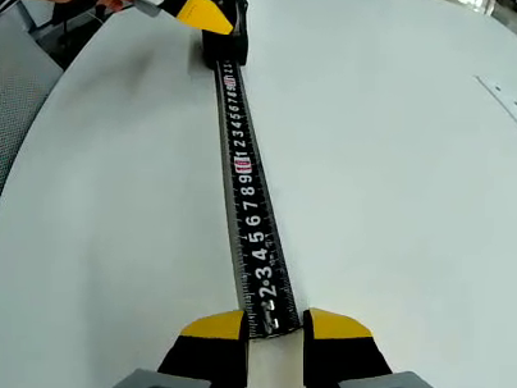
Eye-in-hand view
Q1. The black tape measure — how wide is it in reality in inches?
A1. About 1.0 in.

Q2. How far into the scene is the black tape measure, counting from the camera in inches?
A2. About 4.7 in.

